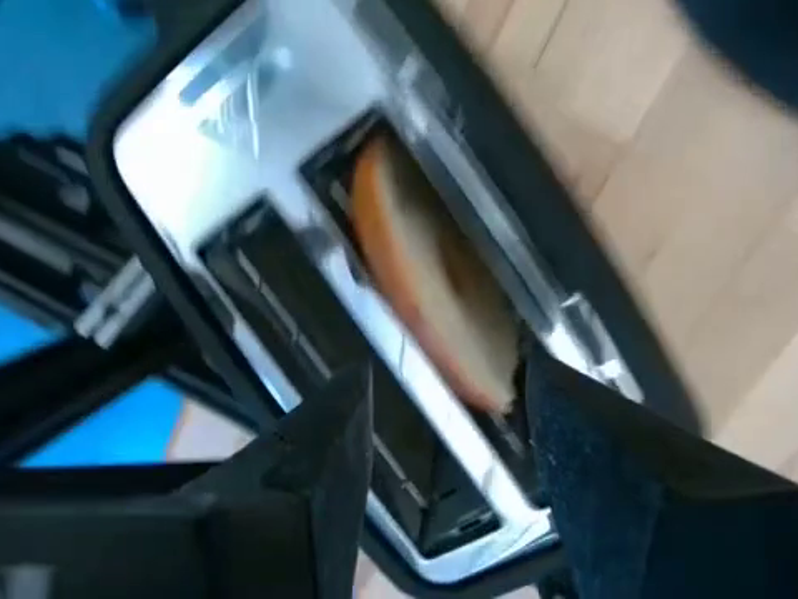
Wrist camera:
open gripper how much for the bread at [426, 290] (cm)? Approx. 3.2 centimetres
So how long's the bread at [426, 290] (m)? Approx. 0.089 metres
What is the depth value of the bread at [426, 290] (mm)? Approx. 170 millimetres
